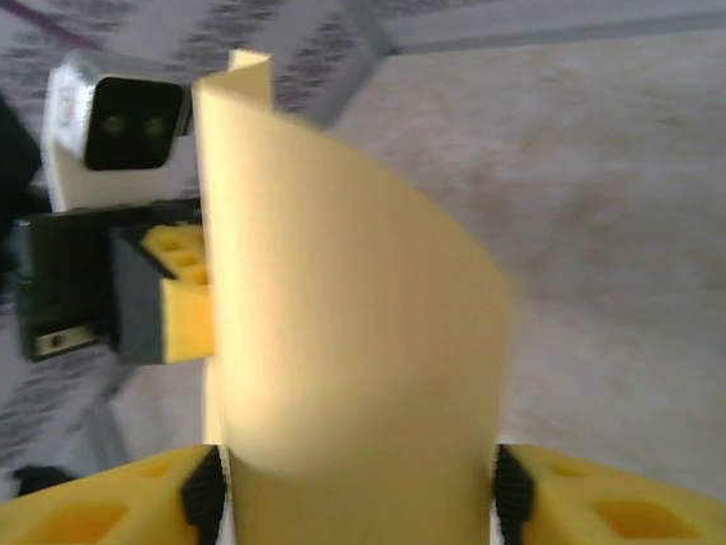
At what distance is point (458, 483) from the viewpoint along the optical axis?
90 mm

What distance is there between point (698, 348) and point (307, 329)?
33.8 cm

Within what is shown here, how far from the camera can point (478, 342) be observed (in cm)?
9.0

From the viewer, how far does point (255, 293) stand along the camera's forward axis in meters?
0.081

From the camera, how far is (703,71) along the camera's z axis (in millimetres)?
452

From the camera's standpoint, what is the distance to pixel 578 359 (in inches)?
14.59

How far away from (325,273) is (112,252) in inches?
6.57

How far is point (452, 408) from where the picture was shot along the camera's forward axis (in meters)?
0.088

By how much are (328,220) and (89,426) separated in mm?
812

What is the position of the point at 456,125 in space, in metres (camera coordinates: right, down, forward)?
(0.116, -0.181, 0.626)

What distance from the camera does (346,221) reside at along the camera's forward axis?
0.249 feet

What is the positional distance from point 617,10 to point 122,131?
56.8 cm

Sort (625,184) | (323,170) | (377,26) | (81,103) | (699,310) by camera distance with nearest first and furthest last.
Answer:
(323,170) < (81,103) < (699,310) < (625,184) < (377,26)

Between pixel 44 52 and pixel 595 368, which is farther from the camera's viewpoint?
pixel 44 52

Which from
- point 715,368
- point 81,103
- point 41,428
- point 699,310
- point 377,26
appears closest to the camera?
point 81,103

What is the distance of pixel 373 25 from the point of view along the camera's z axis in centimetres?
85.8

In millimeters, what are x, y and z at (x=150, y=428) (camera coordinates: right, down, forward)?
(-273, 201, 641)

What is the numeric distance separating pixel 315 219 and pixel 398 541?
57 millimetres

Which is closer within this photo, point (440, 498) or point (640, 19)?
point (440, 498)

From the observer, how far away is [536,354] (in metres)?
0.392

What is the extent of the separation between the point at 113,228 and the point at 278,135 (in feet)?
0.533

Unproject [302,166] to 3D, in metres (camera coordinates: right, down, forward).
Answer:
(-0.009, -0.016, 0.074)
